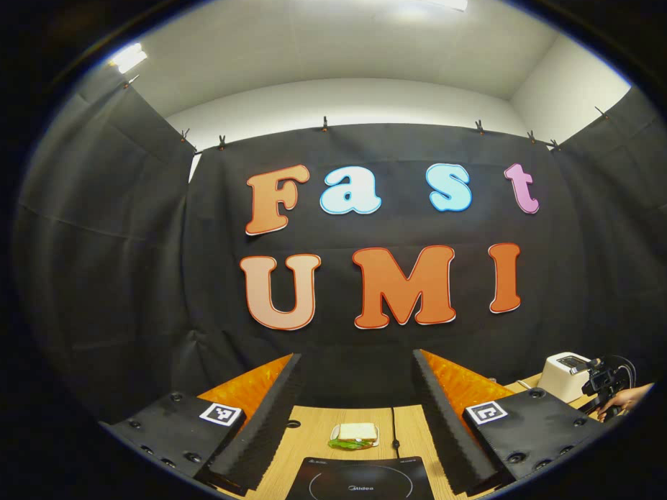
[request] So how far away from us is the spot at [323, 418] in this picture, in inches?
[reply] Somewhere near 22.0 in.
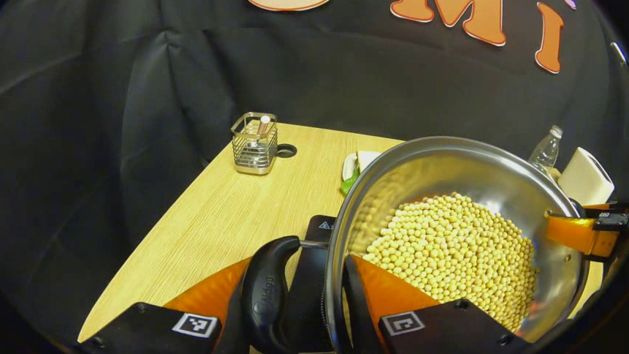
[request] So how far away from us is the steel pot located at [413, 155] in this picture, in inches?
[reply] Somewhere near 7.6 in.
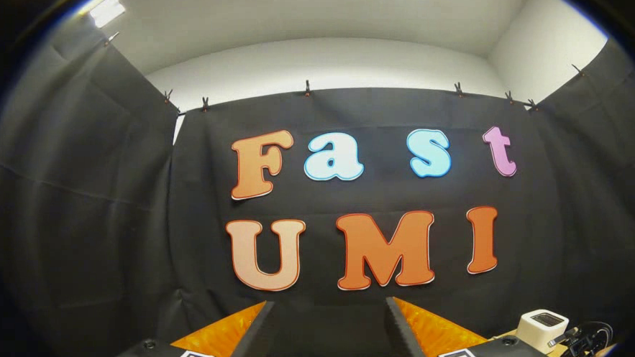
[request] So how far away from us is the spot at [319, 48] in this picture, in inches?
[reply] Somewhere near 75.1 in.
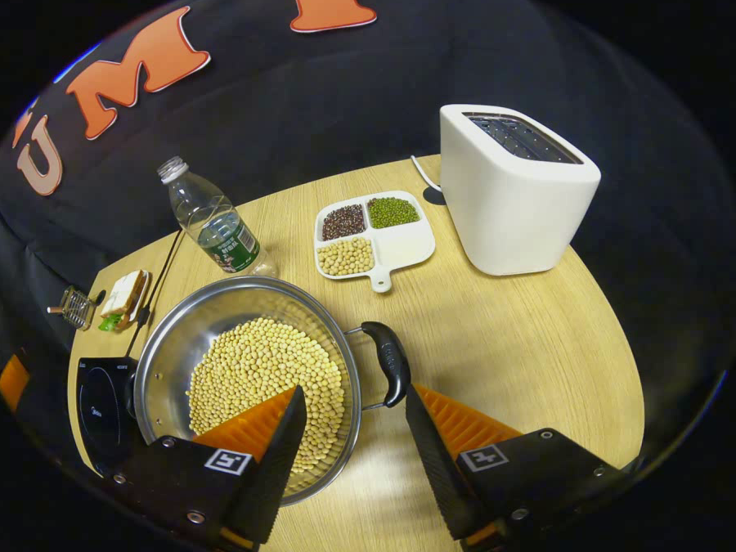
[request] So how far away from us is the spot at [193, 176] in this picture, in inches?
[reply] Somewhere near 8.7 in.
